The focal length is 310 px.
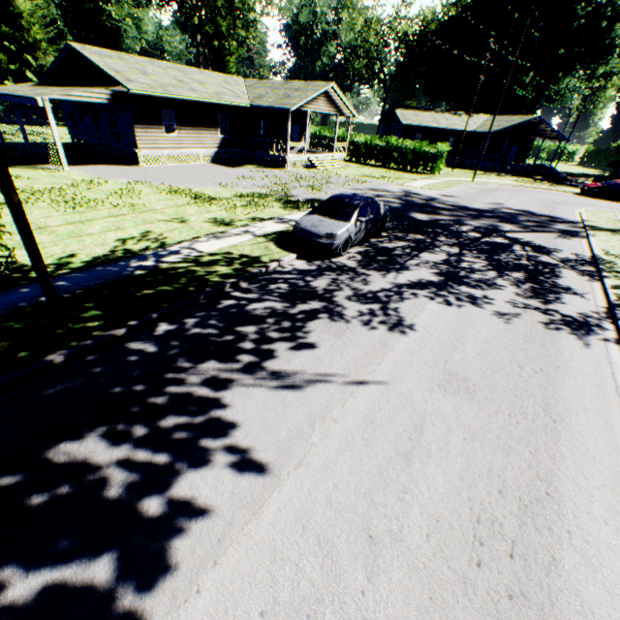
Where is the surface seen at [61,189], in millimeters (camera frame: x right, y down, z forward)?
(-11930, -5790, 14883)

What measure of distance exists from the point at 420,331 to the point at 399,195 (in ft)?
54.4

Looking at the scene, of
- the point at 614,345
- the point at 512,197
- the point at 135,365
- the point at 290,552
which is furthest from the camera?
the point at 512,197

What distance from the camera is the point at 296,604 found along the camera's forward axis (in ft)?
9.84

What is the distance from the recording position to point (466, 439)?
15.8 feet

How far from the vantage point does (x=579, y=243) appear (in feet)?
49.6

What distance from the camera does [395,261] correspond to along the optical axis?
10914 millimetres

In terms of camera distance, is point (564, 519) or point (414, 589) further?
point (564, 519)

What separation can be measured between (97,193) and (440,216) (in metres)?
17.6

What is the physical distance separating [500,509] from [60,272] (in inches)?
402

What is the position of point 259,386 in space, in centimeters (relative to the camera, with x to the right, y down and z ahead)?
(-88, 131, 535)

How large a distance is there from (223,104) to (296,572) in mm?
29990

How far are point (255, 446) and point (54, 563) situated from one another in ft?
7.47

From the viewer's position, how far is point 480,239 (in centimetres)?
1406

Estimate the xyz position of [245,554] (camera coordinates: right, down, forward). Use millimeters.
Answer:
(-686, 2605, 3301)

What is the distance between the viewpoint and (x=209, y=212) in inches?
547

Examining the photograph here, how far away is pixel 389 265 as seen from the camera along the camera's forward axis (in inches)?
413

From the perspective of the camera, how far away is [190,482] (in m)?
3.88

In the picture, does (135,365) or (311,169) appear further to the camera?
(311,169)

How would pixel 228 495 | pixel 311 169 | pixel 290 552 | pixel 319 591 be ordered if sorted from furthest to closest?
pixel 311 169, pixel 228 495, pixel 290 552, pixel 319 591

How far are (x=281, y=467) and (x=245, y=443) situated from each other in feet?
2.06

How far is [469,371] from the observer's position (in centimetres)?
618

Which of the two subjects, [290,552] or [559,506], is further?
[559,506]
